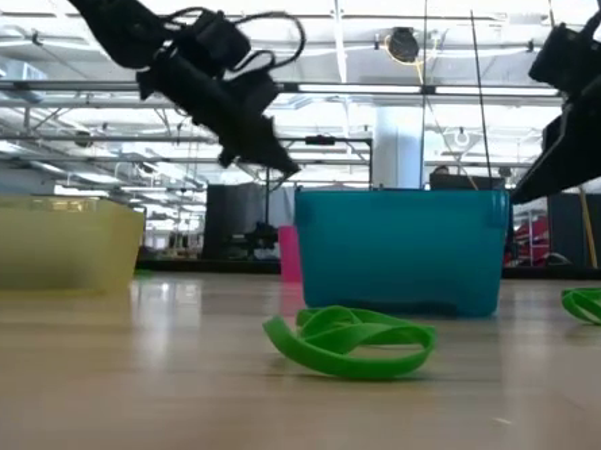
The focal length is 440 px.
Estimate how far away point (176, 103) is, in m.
0.552
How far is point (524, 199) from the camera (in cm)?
34.2
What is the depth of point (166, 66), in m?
0.532
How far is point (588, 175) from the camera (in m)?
0.319
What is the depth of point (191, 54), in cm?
56.8
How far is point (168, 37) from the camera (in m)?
0.520
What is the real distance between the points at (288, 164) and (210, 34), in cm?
19.1
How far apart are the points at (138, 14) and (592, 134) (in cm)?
48.4
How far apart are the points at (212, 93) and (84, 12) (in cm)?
16.3
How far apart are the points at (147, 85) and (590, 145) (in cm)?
47.8
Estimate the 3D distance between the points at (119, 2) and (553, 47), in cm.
45.7
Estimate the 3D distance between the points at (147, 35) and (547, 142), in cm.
44.6
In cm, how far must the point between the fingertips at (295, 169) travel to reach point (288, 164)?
1.4
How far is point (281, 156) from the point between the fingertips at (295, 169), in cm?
2.8
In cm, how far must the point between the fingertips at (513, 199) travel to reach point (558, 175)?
4.9
